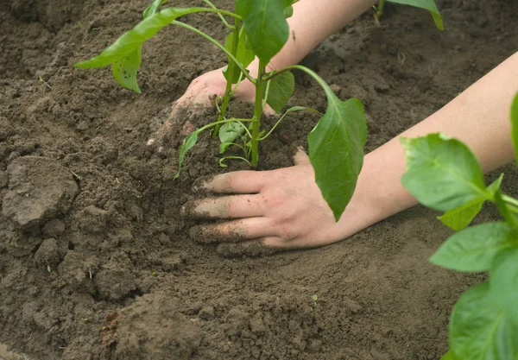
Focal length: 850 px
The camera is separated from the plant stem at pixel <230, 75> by 39.6in.
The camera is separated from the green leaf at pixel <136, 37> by 33.1in.
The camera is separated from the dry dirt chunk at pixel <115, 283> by 37.5in.
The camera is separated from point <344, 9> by 45.8in.
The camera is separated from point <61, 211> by 38.8in.
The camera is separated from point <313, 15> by 45.3in.
